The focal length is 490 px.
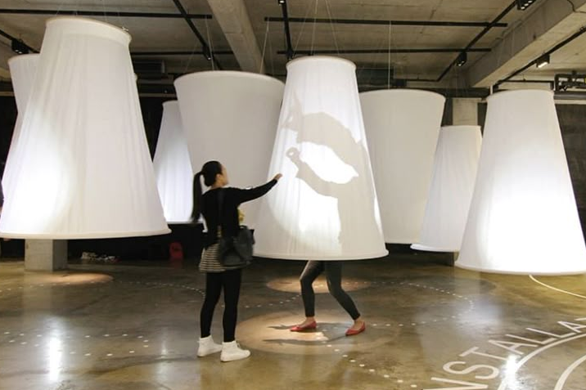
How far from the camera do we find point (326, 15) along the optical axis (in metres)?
6.40

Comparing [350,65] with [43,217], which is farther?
[350,65]

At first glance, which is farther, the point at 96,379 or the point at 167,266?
the point at 167,266

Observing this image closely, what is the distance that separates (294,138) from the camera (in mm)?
2865

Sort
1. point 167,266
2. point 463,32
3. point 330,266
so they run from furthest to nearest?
1. point 167,266
2. point 463,32
3. point 330,266

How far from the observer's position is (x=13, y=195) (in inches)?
90.3

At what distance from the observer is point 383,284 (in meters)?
6.55

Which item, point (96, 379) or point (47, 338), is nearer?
point (96, 379)

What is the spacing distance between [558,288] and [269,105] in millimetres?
4653

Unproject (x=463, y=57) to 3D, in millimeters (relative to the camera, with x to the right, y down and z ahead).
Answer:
(2647, -2133, 7663)

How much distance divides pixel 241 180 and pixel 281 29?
13.0 feet

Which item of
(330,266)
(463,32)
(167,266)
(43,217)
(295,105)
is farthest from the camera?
(167,266)

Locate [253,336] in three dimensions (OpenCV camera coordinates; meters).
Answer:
(-0.31, 1.12, 3.91)

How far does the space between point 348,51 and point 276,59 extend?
127 cm

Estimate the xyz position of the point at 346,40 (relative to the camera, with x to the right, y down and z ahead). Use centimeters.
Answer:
(79, -228, 729)

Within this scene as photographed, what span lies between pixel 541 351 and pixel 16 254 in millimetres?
9595

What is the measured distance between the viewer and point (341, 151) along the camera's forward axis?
2815mm

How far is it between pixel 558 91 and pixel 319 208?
7.41 metres

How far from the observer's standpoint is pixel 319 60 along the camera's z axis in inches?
114

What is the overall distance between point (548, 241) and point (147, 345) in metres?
2.78

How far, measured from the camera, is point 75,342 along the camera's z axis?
3.71m

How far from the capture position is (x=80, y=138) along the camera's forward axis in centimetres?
229

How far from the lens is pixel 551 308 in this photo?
5.00 metres
